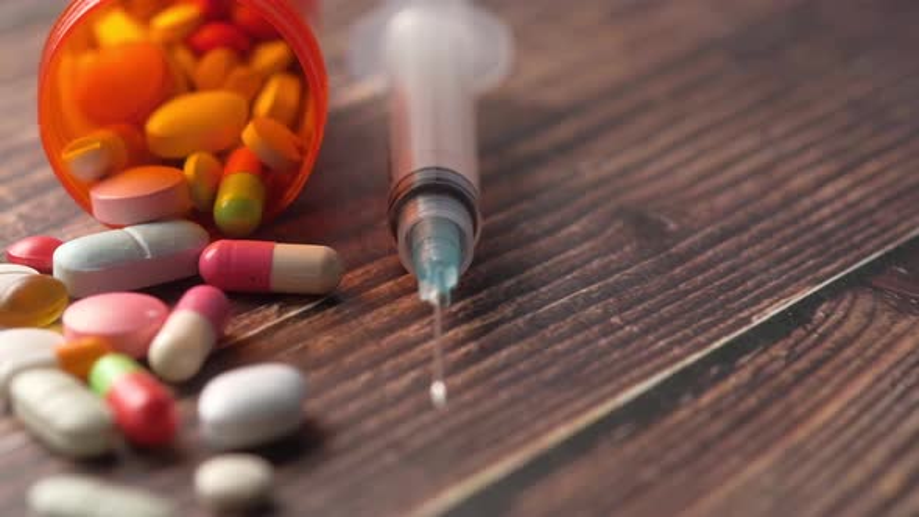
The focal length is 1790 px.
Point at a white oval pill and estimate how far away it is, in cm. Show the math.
Position in the image: (130, 257)
Edges: (55, 273), (207, 242)
Size in pixels = √((207 - 55)² + (273 - 242)²) = 155 px
Actual size ≈ 2.0 cm
Distance from the camera = focal length × actual size / size in pixels = 1790 × 2.0 / 155 = 23.1 cm
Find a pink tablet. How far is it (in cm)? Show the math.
Position in the image: (117, 320)
Edges: (63, 318), (162, 321)
Size in pixels = √((162 - 63)² + (321 - 318)²) = 99 px
Actual size ≈ 1.2 cm
Distance from the camera = focal length × actual size / size in pixels = 1790 × 1.2 / 99 = 21.7 cm
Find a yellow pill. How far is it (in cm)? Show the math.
Position in the image: (197, 123)
Edges: (147, 137), (248, 109)
Size in pixels = √((248 - 147)² + (137 - 109)²) = 105 px
Actual size ≈ 1.4 cm
Distance from the camera = focal length × actual size / size in pixels = 1790 × 1.4 / 105 = 23.9 cm
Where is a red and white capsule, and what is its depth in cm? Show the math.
Position in the image: (270, 267)
Edges: (198, 263), (343, 271)
Size in pixels = √((343 - 198)² + (271 - 263)²) = 145 px
Actual size ≈ 1.8 cm
Distance from the camera = focal length × actual size / size in pixels = 1790 × 1.8 / 145 = 22.2 cm
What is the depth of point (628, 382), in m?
0.210
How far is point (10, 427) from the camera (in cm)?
20.4
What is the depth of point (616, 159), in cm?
26.2
